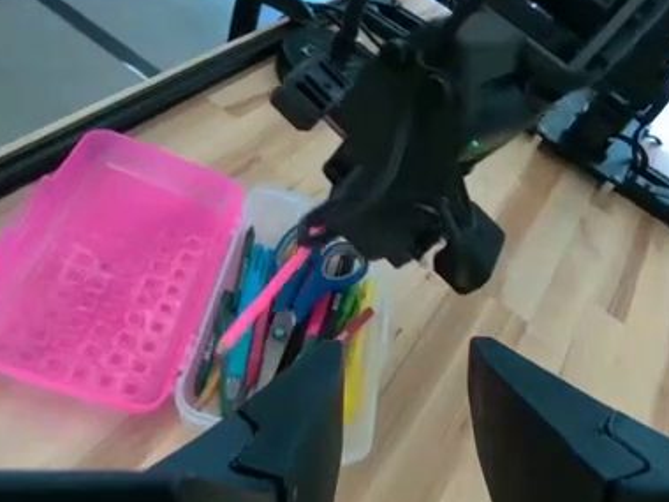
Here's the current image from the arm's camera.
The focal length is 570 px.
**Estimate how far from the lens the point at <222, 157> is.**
approx. 55.1 centimeters

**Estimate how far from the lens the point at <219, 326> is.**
approx. 41.8 centimeters

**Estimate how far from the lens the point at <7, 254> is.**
approx. 38.7 centimeters

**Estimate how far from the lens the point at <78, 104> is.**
approx. 174.4 centimeters

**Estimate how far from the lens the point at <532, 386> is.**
approx. 8.1 centimeters

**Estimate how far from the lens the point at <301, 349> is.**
approx. 42.8 centimeters

